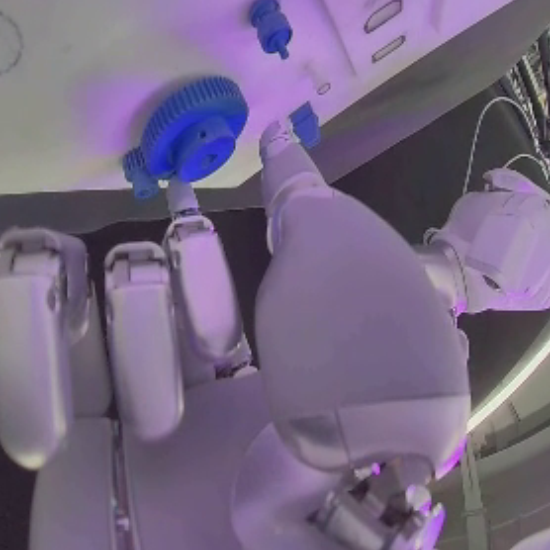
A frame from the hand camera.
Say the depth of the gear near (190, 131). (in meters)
I'd say 0.117 meters.
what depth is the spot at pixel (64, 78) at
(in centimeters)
Close to 6.8 centimeters.
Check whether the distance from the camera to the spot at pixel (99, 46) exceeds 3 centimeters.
yes
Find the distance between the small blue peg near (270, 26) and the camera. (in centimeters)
It's roughly 8.4 centimeters from the lens.
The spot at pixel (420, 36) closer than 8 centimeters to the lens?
no
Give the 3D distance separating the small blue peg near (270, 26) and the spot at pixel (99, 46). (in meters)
~0.065 meters
